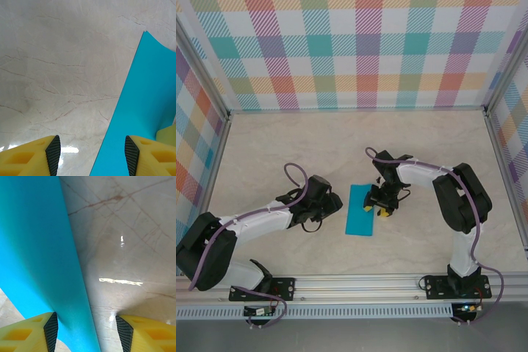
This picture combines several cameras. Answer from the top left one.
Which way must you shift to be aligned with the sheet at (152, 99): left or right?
Looks like right.
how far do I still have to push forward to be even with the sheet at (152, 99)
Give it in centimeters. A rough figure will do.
Looks like 9 cm.
